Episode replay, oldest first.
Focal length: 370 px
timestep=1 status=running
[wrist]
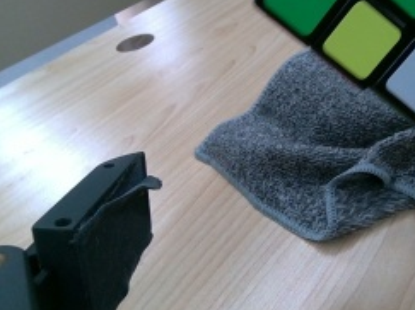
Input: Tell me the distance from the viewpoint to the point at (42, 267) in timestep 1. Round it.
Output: 0.07 m.
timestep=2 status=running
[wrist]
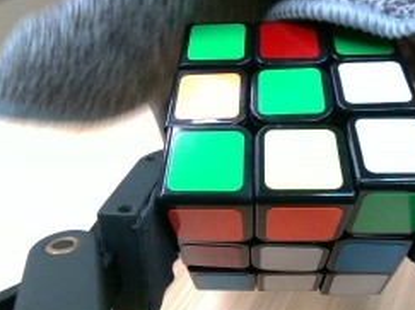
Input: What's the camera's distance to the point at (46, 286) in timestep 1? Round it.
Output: 0.07 m.
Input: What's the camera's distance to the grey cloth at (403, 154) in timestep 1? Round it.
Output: 0.19 m.
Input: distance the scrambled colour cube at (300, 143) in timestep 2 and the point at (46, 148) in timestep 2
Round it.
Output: 0.34 m.
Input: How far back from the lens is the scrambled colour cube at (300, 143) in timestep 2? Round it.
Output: 0.08 m.
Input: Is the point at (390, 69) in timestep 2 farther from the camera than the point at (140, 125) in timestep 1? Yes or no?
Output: No.
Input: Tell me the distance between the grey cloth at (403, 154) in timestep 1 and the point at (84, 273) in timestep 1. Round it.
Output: 0.18 m.
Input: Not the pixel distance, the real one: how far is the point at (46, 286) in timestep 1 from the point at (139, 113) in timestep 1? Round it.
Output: 0.28 m.
